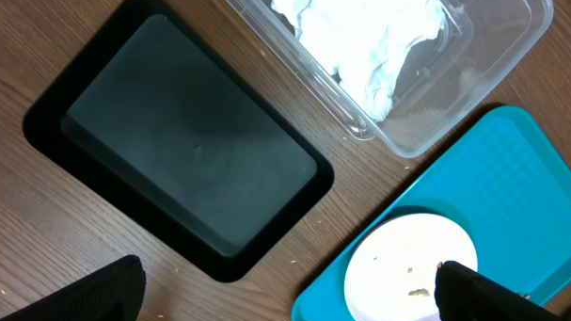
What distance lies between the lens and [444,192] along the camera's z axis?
0.399 metres

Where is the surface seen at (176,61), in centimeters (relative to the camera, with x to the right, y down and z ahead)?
(-11.5, -10.4, 32.7)

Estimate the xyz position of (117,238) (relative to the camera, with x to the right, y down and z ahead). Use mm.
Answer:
(-198, 92, 361)

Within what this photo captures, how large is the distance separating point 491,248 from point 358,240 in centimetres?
20.6

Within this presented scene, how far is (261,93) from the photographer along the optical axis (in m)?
0.345

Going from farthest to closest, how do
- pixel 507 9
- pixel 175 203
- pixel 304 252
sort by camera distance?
pixel 304 252 > pixel 175 203 > pixel 507 9

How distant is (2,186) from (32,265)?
0.098m

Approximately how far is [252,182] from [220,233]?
7.7cm

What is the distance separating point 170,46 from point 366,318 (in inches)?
16.55

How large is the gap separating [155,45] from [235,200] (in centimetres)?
19.0

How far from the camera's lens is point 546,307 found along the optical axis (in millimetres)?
466

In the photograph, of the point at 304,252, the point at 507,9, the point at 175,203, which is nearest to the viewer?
the point at 507,9

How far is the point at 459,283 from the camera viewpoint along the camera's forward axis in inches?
3.21

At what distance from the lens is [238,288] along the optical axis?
15.54 inches

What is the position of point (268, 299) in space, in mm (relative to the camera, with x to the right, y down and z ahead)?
(-23, 186, 404)

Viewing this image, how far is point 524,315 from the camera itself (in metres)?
0.060

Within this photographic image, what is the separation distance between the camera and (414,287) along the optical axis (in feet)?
1.371

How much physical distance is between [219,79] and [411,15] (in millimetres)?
224

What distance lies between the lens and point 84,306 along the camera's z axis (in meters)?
0.069

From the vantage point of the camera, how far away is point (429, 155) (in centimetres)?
38.6

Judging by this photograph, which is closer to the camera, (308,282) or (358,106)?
(358,106)

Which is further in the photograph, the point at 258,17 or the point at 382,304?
the point at 382,304

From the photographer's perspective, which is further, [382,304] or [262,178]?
[382,304]
